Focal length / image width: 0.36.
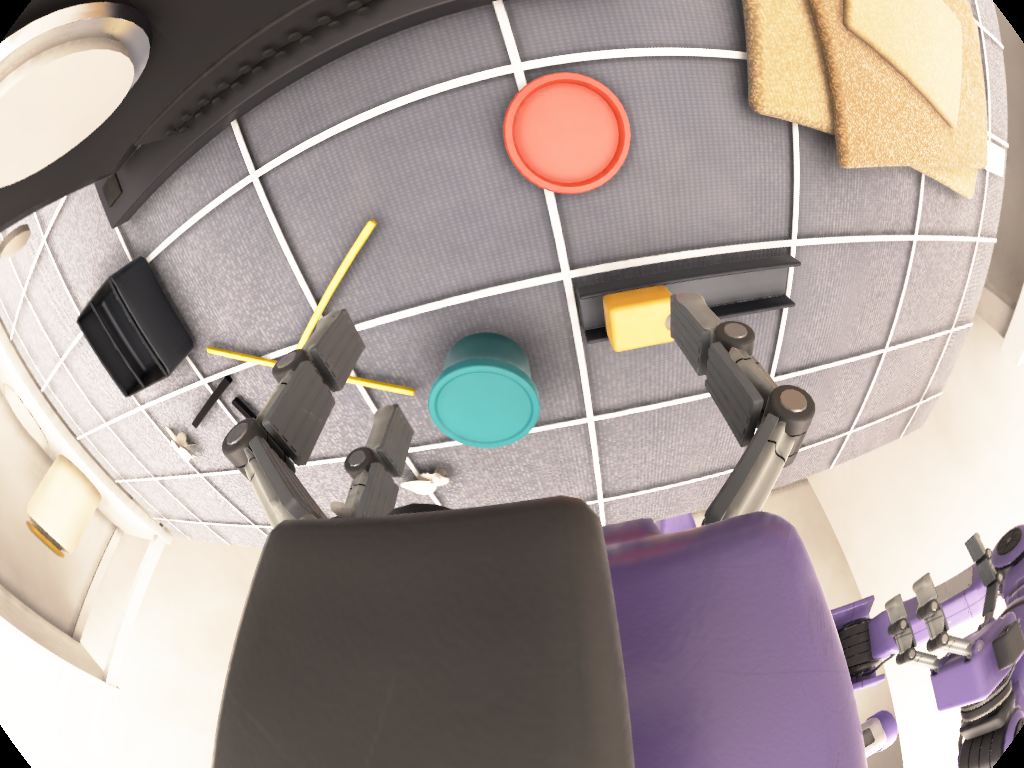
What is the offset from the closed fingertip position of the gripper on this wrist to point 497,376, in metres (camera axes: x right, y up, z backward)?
(-0.014, -0.011, -0.104)

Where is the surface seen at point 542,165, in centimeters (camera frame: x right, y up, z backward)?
(1.9, 13.8, -20.6)

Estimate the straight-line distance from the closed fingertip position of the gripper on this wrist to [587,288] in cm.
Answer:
12.5

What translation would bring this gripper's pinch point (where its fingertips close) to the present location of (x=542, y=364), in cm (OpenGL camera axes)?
(2.3, 0.0, -16.3)

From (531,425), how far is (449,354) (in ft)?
0.283

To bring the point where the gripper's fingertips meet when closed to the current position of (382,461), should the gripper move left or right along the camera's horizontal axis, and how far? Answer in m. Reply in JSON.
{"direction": "left", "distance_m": 0.061}

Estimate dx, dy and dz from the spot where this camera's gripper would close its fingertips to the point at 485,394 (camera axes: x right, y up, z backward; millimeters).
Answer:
(-23, -24, -114)

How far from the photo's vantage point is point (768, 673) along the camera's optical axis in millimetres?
23

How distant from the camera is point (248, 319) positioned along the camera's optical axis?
280 mm

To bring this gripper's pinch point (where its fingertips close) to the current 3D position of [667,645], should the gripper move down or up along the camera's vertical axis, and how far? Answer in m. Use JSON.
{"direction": "down", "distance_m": 0.044}

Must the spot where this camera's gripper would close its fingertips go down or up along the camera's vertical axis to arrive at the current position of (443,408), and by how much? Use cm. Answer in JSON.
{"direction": "down", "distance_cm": 3.5}

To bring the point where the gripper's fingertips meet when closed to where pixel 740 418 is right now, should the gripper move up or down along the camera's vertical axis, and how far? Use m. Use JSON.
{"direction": "down", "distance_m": 0.027}

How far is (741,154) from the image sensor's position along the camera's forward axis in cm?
19.6

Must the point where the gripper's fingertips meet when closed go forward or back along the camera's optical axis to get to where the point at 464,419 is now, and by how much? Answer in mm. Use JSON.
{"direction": "forward", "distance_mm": 130}

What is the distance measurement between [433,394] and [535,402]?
0.074 meters

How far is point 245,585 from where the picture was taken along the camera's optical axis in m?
1.287

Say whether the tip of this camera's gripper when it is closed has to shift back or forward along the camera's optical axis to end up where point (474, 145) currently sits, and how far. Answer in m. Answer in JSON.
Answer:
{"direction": "forward", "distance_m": 0.051}

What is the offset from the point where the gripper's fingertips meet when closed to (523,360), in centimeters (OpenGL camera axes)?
(0.5, 0.2, -13.6)

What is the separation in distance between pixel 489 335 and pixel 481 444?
88 millimetres

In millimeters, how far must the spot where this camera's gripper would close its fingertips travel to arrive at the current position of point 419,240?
145
